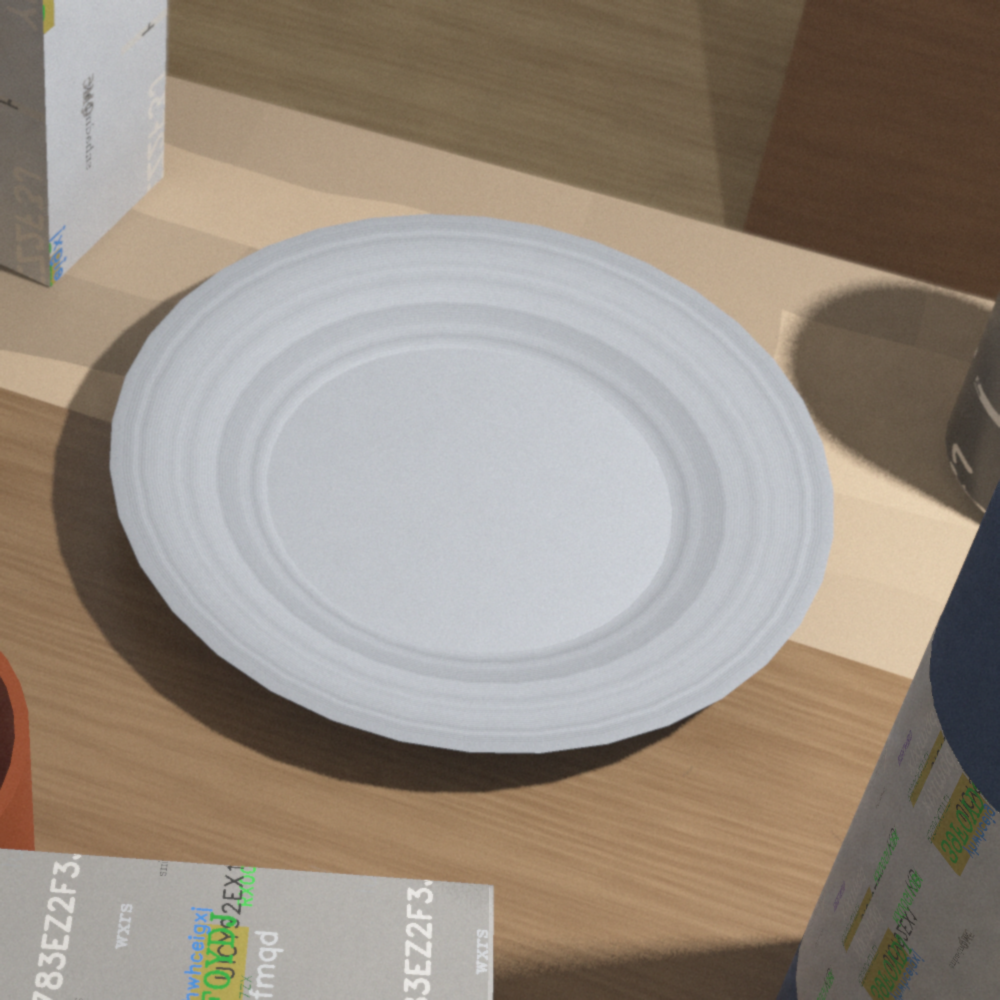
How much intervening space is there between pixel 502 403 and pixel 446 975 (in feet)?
1.171

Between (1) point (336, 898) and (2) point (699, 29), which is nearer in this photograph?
(1) point (336, 898)

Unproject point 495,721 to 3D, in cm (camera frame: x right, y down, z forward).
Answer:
(-0.1, 5.7, 58.8)

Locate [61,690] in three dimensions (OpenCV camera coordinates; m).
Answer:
(-0.116, 0.050, 0.597)

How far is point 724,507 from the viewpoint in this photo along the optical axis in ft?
2.158

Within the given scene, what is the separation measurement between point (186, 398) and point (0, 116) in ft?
0.324

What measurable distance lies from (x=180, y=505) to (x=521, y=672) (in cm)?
10.6

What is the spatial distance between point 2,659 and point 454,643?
0.547 feet

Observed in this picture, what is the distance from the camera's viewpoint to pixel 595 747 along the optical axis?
23.87 inches

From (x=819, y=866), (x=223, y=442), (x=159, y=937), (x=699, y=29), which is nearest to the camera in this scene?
(x=159, y=937)

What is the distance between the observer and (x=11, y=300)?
2.273 ft

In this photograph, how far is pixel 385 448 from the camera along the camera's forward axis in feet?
2.178

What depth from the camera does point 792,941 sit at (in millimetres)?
573

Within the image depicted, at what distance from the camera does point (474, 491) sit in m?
0.657

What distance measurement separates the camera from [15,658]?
23.69 inches

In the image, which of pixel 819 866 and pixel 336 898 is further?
pixel 819 866

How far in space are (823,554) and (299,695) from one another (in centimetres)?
15.7

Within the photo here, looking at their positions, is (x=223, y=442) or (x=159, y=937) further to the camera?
(x=223, y=442)

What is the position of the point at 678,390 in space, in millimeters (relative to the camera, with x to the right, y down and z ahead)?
(54, -33, 687)

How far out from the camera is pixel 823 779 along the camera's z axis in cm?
60.9

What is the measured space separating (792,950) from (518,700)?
9.6cm

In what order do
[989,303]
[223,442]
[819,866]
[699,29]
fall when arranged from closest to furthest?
[819,866] → [223,442] → [989,303] → [699,29]

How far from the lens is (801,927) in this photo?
577 mm
